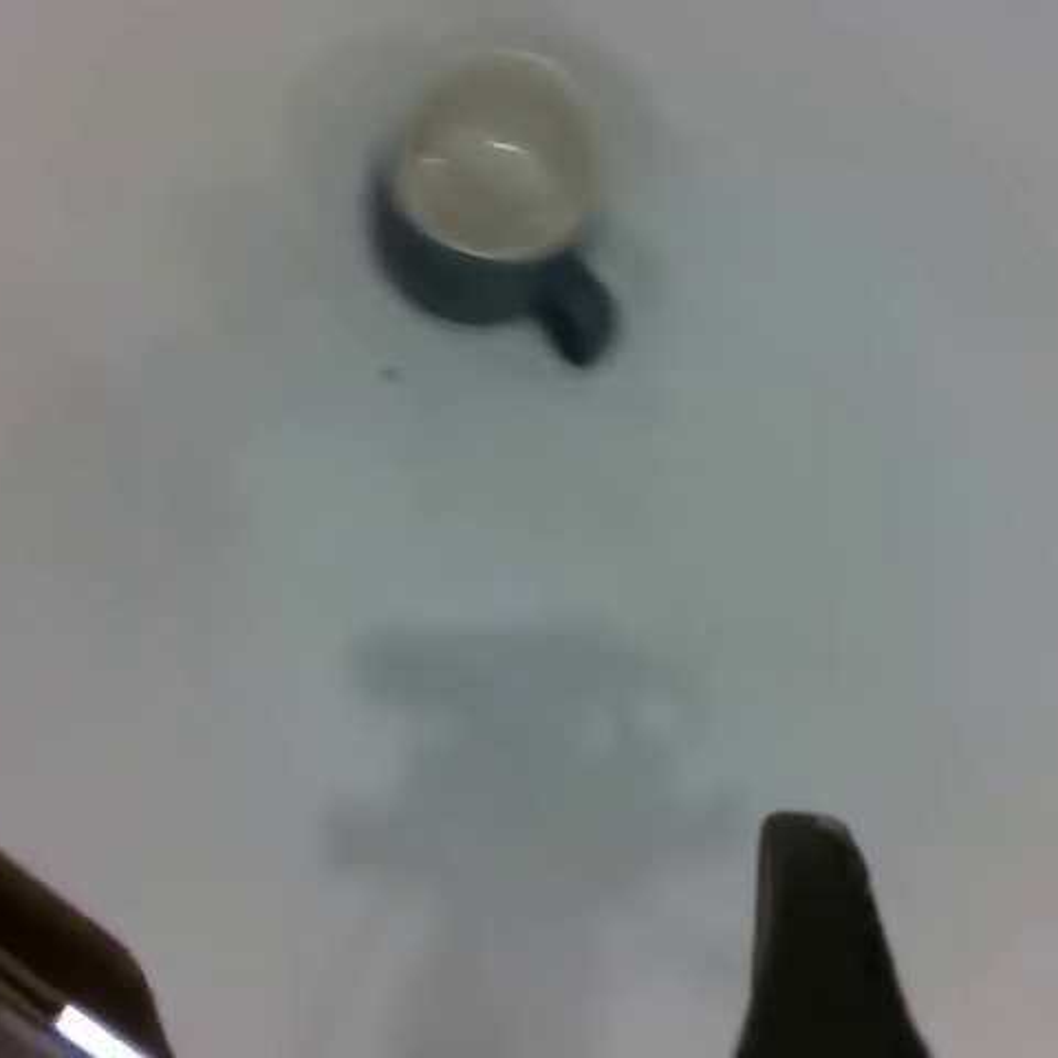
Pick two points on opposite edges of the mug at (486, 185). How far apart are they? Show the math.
Real size: about 10.6 cm
Edges: (476, 56), (498, 319)
Apparent size = sqrt((498 - 476)^2 + (319 - 56)^2) = 264 px
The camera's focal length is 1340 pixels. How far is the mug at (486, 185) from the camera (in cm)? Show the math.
Distance = focal length * real size / apparent size = 1340 * 10.6 / 264 = 53.8 cm
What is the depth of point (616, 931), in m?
0.565
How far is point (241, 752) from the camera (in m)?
0.548
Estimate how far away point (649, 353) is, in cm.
58.3
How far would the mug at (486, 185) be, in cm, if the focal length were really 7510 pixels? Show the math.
Distance = focal length * real size / apparent size = 7510 * 10.6 / 264 = 301.5 cm
